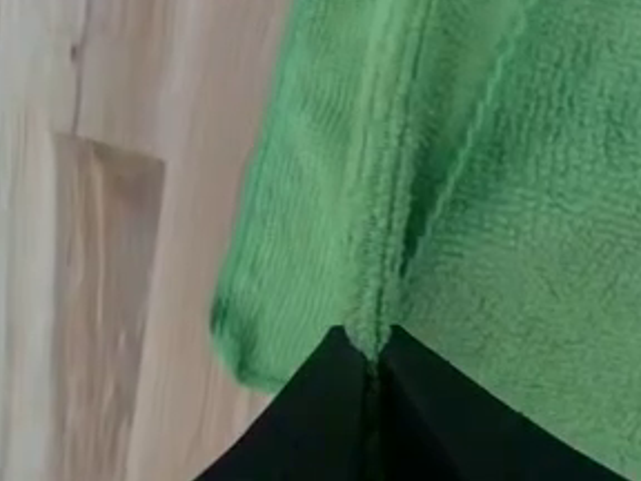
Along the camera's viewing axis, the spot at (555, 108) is 144 millimetres out.
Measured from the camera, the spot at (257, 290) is 187 millimetres away.
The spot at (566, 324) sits 155 millimetres from the camera.
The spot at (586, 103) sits 144 millimetres from the camera.
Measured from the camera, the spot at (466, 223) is 153 millimetres away.
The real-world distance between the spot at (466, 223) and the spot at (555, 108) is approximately 29 millimetres.
